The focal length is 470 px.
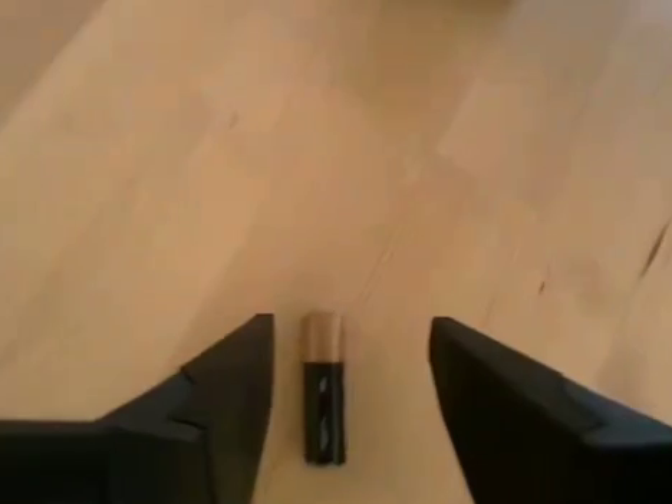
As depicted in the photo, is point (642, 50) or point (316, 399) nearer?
point (316, 399)

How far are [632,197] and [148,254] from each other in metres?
0.19

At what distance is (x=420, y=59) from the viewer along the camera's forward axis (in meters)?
0.20

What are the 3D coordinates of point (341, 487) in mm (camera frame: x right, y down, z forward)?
(1, 78, 153)

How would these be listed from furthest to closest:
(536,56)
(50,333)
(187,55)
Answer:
(536,56), (187,55), (50,333)

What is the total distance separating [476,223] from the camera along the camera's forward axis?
0.18 metres

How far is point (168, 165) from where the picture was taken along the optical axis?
164mm

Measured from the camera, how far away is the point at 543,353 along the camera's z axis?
178 millimetres

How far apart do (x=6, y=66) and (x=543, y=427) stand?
0.20 metres

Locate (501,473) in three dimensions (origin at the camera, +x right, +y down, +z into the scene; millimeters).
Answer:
(26, 35, 75)

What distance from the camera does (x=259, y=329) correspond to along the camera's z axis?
0.308 feet

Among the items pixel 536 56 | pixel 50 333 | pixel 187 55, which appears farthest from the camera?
pixel 536 56

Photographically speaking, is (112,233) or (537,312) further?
(537,312)

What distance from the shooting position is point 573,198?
0.641ft

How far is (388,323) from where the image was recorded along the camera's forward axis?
16.8 cm

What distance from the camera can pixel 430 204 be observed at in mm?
182

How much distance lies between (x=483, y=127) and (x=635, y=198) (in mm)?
70

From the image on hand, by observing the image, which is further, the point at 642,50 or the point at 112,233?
the point at 642,50

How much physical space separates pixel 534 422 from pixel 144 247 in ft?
0.43

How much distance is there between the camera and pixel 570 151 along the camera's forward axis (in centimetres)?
20.0

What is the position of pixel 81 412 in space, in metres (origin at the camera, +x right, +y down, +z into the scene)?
(-0.082, 0.051, 0.141)

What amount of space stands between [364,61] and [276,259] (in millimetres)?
90

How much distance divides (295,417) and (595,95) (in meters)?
0.18
